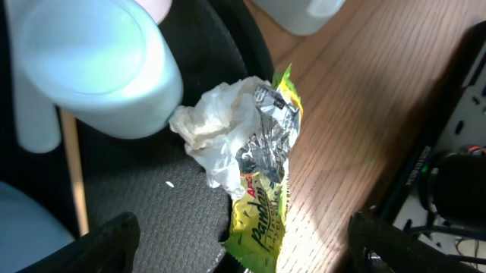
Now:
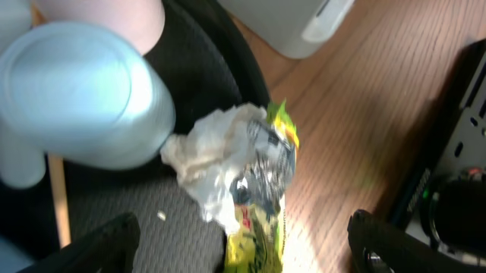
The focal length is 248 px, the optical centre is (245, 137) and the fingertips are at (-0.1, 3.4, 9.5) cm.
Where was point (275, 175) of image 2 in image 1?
[279, 141]
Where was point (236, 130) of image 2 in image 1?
[242, 101]
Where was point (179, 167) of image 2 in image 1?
[187, 135]
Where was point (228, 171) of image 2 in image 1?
[234, 139]
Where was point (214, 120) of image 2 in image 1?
[221, 91]
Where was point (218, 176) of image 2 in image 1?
[224, 144]
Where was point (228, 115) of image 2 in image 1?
[234, 87]
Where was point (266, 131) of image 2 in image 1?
[272, 95]
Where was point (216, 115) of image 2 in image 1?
[223, 87]
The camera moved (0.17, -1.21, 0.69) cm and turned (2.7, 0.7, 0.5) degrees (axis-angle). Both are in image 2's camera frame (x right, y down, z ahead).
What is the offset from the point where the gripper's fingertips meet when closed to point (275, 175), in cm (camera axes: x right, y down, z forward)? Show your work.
Same point in image 1: (279, 141)
Lens distortion: small
Corrected for the turn = (279, 141) rotated by (-2.7, -0.7, -0.5) degrees = (276, 152)
Parallax in y = 152 - 175 = -23 px
Pixels from centre = 152 - 137 = 15 px
Depth = (focal length · move down - pixels from centre · move ahead) / parallax = (248 · (-1.21) - 15 · 0.69) / (-23) = (-300.08 - 10.35) / (-23) = -310.43 / (-23) = 13.5 cm
Right of the camera = (x - centre x) · depth / focal length = (275 - 245) · 13.5 / 248 = 1.6 cm
Down from the camera = (y - centre y) · depth / focal length = (175 - 137) · 13.5 / 248 = 2.1 cm
Offset = (right, down, depth) - fingertips = (1.6, 2.1, 13.5) - (-0.1, 3.4, 9.5) = (1.7, -1.3, 4.0) cm
Between the fingers? no
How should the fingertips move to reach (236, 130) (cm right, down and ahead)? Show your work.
Same point in image 1: (242, 101)
Lens distortion: small
Corrected for the turn = (242, 101) rotated by (-2.7, -0.7, -0.5) degrees = (239, 113)
Parallax in y = 113 - 130 = -17 px
Pixels from centre = 113 - 137 = -24 px
Depth = (focal length · move down - pixels from centre · move ahead) / parallax = (248 · (-1.21) - (-24) · 0.69) / (-17) = (-300.08 - (-16.56)) / (-17) = -283.52 / (-17) = 16.7 cm
Right of the camera = (x - centre x) · depth / focal length = (236 - 245) · 16.7 / 248 = -0.6 cm
Down from the camera = (y - centre y) · depth / focal length = (130 - 137) · 16.7 / 248 = -0.5 cm
Offset = (right, down, depth) - fingertips = (-0.6, -0.5, 16.7) - (-0.1, 3.4, 9.5) = (-0.5, -3.9, 7.2) cm
Between the fingers? no
